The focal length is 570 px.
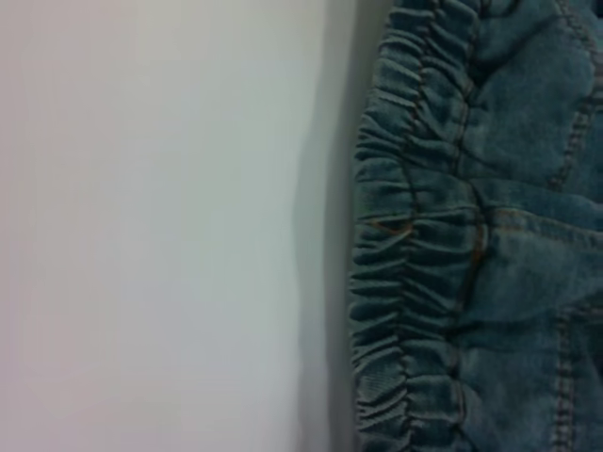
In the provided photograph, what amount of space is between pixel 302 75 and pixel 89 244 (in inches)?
3.84

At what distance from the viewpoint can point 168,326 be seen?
0.579 ft

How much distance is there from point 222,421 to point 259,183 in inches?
3.11

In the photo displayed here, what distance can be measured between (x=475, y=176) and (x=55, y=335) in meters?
0.17

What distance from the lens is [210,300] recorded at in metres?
0.18

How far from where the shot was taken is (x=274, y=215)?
0.655 feet

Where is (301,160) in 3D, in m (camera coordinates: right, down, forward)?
(0.002, -0.025, 0.207)

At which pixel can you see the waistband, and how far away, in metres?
(405, 245), 0.213 metres

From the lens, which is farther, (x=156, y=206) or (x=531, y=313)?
(x=531, y=313)

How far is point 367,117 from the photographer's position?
22.0cm

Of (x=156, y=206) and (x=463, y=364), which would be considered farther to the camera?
(x=463, y=364)

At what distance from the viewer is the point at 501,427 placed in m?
0.23

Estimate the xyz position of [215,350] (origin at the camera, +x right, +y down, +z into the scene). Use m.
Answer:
(-0.025, 0.039, 0.183)

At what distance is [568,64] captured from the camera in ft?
0.82

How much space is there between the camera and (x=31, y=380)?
0.516 feet

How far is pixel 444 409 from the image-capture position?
212 mm

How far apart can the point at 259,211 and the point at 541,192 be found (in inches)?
4.93
